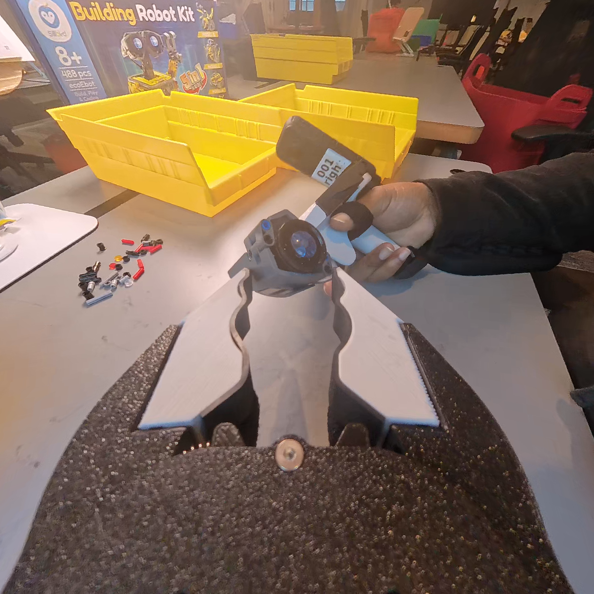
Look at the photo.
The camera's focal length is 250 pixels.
The distance between the lens and point [10, 206] is 37.6 cm.
Seen from the camera, point [165, 266] lies at a depth of 30.3 cm.
Seen from the camera, point [482, 113] lies at a depth of 79.8 cm.
From where the picture was taken, point [481, 305] is about 27.0 cm away.
From where the picture was taken, point [149, 397] is about 6.8 cm away.
